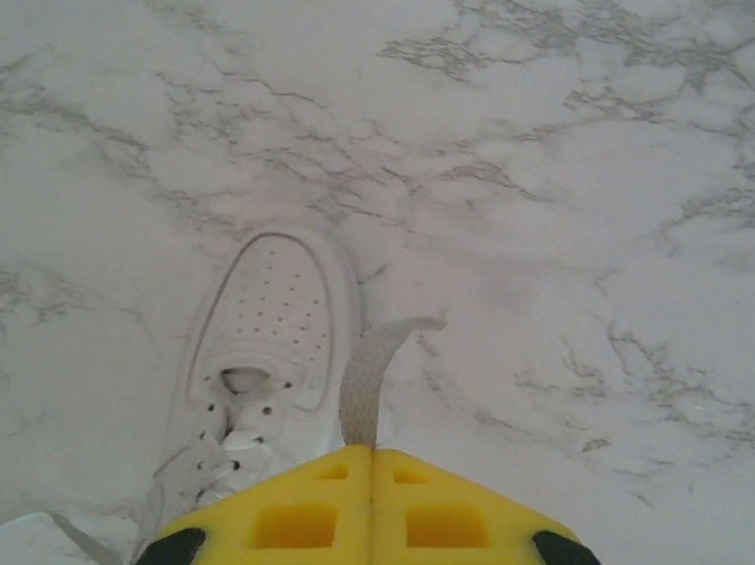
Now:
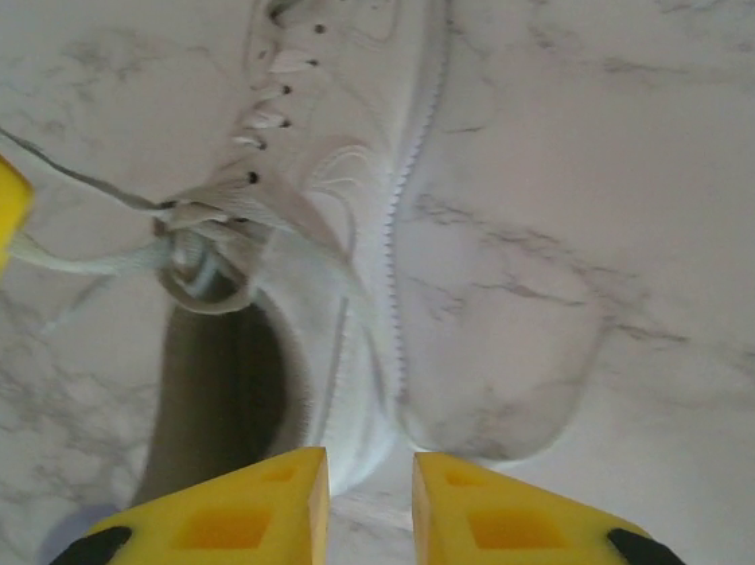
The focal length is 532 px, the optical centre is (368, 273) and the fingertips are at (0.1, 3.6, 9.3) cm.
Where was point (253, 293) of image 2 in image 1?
out of view
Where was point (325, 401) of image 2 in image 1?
out of view
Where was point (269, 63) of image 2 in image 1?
[221, 435]
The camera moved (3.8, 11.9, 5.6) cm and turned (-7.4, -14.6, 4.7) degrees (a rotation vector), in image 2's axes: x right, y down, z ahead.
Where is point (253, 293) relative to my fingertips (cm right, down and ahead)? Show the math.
Same point in image 1: out of view, so can't triangulate
Depth by eye ~ 16.8 cm
Right of the camera = (x - centre x) * depth / focal length = (253 - 368) * 16.8 / 532 = -3.6 cm
Down from the camera = (y - centre y) * depth / focal length = (293 - 273) * 16.8 / 532 = 0.6 cm
From the fingertips = (right, down, depth) - fingertips = (-3.6, 0.6, 16.8) - (0.1, 3.6, 9.3) = (-3.7, -3.0, 7.5) cm
Between the fingers? no
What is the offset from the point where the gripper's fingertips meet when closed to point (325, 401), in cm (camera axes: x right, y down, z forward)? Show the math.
Same point in image 1: out of view, so can't triangulate
Depth by eye ~ 18.1 cm
Right of the camera = (x - centre x) * depth / focal length = (325 - 368) * 18.1 / 532 = -1.5 cm
Down from the camera = (y - centre y) * depth / focal length = (401 - 273) * 18.1 / 532 = 4.4 cm
From the fingertips = (right, down, depth) - fingertips = (-1.5, 4.4, 18.1) - (0.1, 3.6, 9.3) = (-1.6, 0.8, 8.8) cm
Between the fingers? no
